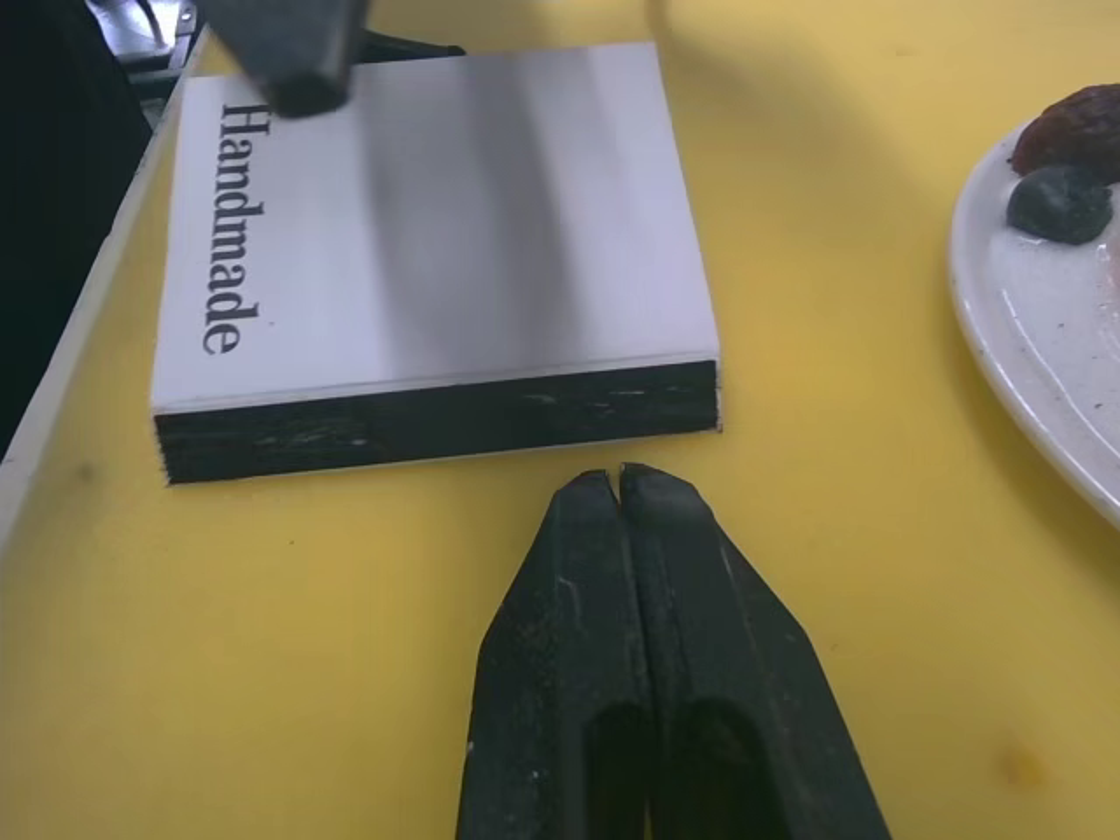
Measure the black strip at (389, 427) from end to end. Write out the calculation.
Actual span ≈ 8.3 cm
Edge pixels: (163, 450), (715, 395)
Apparent span = √((715 - 163)² + (450 - 395)²) = 555 px
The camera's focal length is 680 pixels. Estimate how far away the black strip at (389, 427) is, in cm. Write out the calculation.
Depth = focal length · actual span / apparent span = 680 · 8.3 / 555 = 10.2 cm
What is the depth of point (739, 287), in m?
0.12
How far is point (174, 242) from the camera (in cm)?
11.0
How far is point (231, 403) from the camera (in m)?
0.10
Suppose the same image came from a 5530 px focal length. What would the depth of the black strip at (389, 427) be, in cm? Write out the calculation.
Depth = focal length · actual span / apparent span = 5530 · 8.3 / 555 = 82.7 cm
